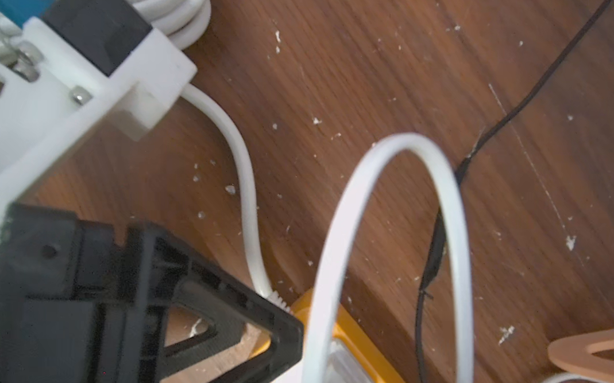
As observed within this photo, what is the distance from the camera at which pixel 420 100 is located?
186 millimetres

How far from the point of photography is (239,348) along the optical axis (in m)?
0.189

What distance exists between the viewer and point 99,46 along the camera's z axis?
0.390ft

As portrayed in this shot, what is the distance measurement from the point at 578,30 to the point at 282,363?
185mm

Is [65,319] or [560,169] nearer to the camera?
[65,319]

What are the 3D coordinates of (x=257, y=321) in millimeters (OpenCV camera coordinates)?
(-17, 43, 133)

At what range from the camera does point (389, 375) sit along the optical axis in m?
0.165

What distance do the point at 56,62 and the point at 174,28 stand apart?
0.064 metres

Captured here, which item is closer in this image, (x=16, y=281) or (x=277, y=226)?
(x=16, y=281)

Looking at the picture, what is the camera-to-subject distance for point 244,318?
13.2cm

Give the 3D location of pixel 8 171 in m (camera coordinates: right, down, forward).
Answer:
(-0.080, -0.005, 0.099)

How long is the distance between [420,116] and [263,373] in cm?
12.6

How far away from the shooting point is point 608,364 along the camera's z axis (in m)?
0.152

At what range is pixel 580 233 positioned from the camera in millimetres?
181

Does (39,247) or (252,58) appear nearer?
(39,247)

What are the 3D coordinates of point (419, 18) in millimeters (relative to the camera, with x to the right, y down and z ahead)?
(52, -75, 186)

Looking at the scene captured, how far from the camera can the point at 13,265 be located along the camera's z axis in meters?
0.082

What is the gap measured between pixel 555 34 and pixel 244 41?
0.465 feet

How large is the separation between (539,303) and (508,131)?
76mm

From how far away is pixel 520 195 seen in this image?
7.19 inches

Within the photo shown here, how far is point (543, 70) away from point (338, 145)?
96 millimetres
